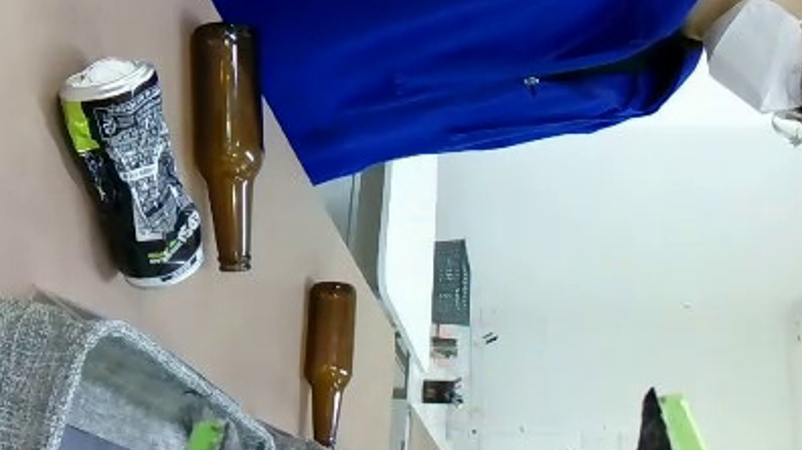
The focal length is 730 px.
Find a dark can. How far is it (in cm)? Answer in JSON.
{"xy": [112, 102], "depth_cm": 38.1}
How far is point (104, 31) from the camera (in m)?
0.444
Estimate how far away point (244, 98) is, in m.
0.556
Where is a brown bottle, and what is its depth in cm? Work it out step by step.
Location: (223, 88)
Edges: (227, 25), (227, 270)
Apparent span = 270 - 25 = 245 px
True span: about 18.9 cm
Depth = focal length * true span / apparent span = 730 * 18.9 / 245 = 56.3 cm
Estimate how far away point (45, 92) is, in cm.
38.9
